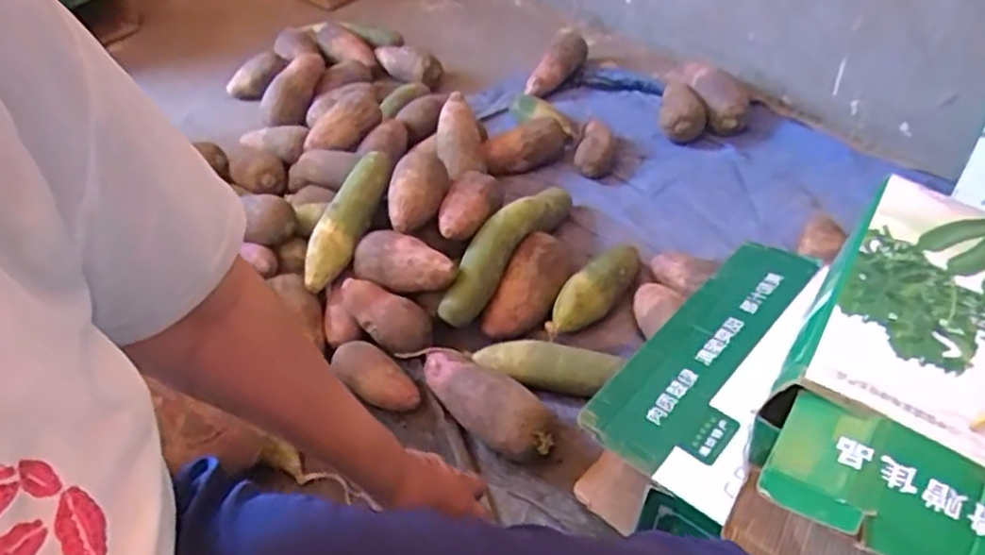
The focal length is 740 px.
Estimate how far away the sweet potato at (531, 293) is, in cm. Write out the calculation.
Edge pixels: (553, 236), (495, 340)
Physical size: about 15.9 cm
Size in pixels = sqrt((553 - 495)^2 + (340 - 236)^2) = 119 px
Distance from the camera = focal length * physical size / size in pixels = 740 * 15.9 / 119 = 98.9 cm
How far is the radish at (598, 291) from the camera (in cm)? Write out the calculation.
Edge pixels: (548, 333), (637, 250)
Physical size: about 16.5 cm
Size in pixels = sqrt((637 - 548)^2 + (333 - 250)^2) = 122 px
Distance from the camera = focal length * physical size / size in pixels = 740 * 16.5 / 122 = 100.1 cm
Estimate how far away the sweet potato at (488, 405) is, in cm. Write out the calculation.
Edge pixels: (425, 356), (549, 449)
Physical size: about 18.0 cm
Size in pixels = sqrt((549 - 425)^2 + (449 - 356)^2) = 155 px
Distance from the camera = focal length * physical size / size in pixels = 740 * 18.0 / 155 = 85.9 cm
